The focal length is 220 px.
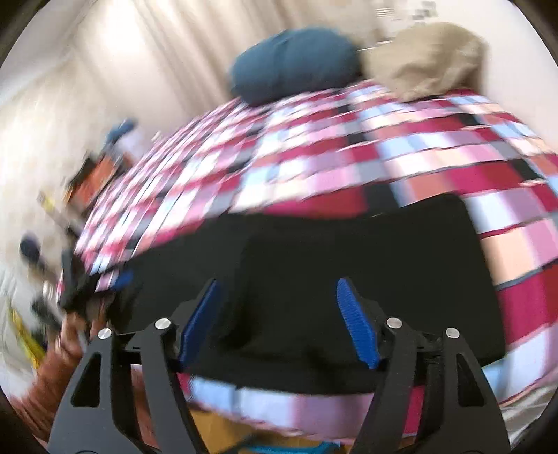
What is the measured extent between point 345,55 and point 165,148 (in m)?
1.100

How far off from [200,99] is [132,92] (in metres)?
0.858

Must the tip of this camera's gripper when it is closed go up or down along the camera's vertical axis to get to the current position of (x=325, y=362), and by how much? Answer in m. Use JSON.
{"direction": "down", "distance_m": 0.080}

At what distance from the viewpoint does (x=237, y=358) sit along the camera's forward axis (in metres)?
0.185

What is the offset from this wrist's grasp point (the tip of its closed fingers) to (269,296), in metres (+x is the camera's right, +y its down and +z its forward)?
(-0.011, 0.037, 0.091)

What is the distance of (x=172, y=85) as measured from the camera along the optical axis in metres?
1.407

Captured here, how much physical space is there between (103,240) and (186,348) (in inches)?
32.90

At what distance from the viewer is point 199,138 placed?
2.826 ft

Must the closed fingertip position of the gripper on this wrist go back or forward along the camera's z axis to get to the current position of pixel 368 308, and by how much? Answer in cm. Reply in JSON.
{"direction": "back", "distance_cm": 4.8}

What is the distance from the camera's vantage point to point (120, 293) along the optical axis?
0.343m

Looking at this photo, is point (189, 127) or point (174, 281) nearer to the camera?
point (174, 281)

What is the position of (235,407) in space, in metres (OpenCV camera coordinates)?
(-0.046, 0.193, 0.166)

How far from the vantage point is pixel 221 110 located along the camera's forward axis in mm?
1169

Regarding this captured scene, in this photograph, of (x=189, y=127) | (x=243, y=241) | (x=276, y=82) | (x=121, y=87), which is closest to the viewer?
(x=243, y=241)

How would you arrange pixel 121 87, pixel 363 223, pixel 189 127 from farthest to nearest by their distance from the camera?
pixel 121 87 > pixel 189 127 > pixel 363 223

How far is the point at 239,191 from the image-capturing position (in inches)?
16.31

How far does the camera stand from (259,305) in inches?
8.54

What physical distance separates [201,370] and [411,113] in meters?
0.598

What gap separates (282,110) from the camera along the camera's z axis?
673mm

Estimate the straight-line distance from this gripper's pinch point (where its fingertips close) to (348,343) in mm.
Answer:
92

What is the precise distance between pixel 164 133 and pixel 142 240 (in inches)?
75.24

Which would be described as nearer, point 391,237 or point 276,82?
point 391,237

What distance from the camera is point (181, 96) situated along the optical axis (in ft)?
4.910

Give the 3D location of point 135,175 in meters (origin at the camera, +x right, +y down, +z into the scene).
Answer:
(-0.834, -0.296, 1.028)

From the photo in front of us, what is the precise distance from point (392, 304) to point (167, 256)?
1.130ft

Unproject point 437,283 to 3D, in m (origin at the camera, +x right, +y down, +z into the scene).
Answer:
(0.147, 0.052, 0.155)

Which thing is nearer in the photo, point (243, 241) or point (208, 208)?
point (243, 241)
